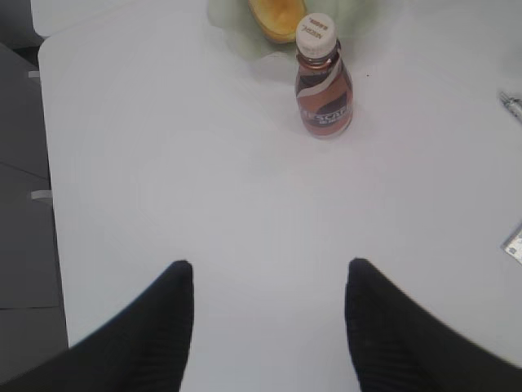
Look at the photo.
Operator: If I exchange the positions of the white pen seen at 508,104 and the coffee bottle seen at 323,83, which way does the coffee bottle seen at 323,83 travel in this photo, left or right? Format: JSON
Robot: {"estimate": "right"}
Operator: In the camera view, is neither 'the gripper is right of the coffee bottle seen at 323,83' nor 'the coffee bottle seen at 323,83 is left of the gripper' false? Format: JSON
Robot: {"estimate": "no"}
